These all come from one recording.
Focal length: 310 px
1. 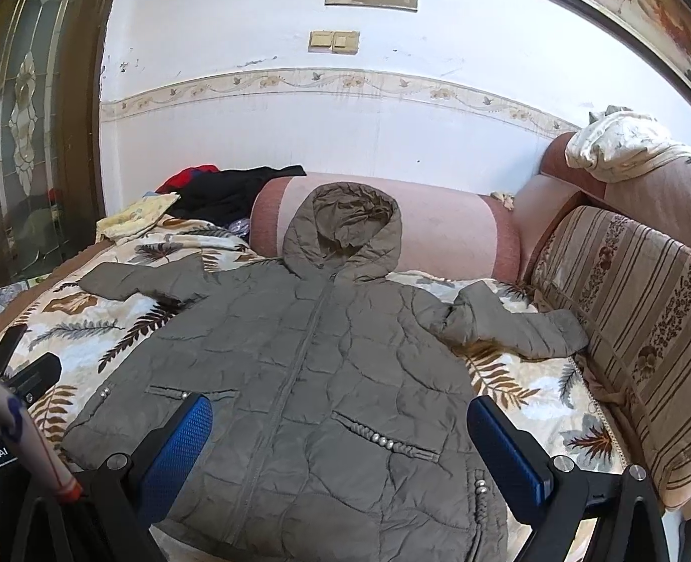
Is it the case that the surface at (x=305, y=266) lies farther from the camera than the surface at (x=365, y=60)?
no

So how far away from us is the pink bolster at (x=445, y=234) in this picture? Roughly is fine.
about 84 cm

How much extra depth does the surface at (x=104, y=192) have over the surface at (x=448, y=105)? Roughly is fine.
about 16 cm

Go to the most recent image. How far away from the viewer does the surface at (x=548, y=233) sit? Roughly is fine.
about 78 cm

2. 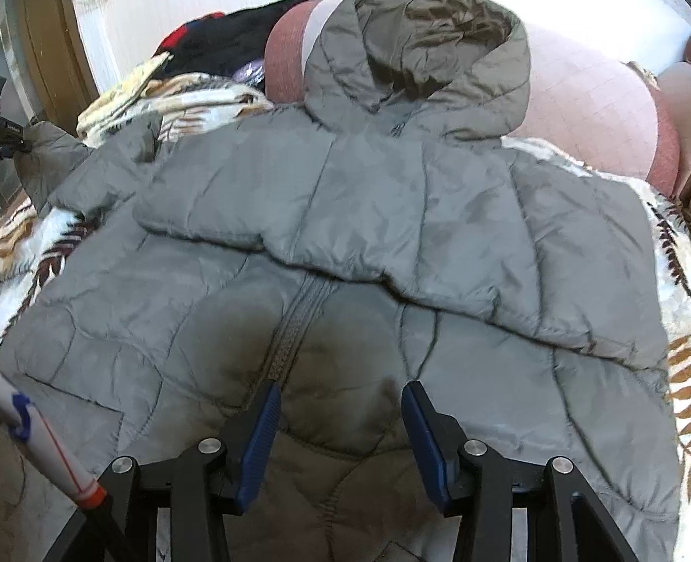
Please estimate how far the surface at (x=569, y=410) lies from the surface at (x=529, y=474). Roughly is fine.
about 9 cm

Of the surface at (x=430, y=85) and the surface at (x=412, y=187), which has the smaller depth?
the surface at (x=412, y=187)

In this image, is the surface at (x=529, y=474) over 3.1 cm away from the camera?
yes

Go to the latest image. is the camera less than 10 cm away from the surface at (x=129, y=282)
no

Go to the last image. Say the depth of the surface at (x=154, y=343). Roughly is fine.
about 15 cm

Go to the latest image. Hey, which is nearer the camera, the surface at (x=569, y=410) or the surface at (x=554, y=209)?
the surface at (x=569, y=410)

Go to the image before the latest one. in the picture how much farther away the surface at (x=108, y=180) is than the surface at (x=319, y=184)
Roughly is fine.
about 17 cm

